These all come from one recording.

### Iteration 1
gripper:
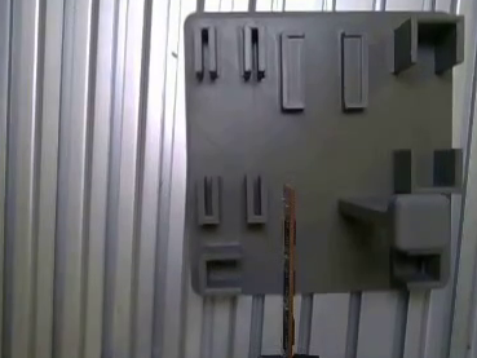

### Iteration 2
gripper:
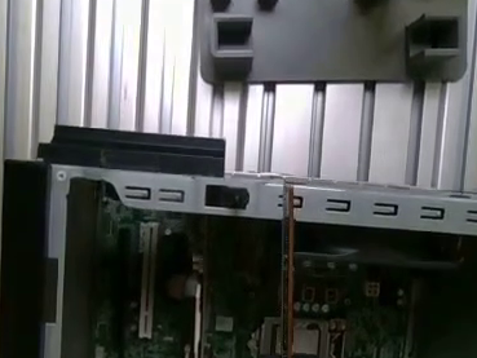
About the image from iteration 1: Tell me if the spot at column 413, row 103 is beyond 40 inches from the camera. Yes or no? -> no
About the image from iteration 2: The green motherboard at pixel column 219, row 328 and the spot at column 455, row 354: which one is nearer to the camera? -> The spot at column 455, row 354 is nearer the lens.
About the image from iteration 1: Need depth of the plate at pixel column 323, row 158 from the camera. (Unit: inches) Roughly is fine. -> Close to 16 inches.
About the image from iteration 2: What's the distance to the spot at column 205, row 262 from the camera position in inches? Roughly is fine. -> The camera is 15 inches from the spot at column 205, row 262.
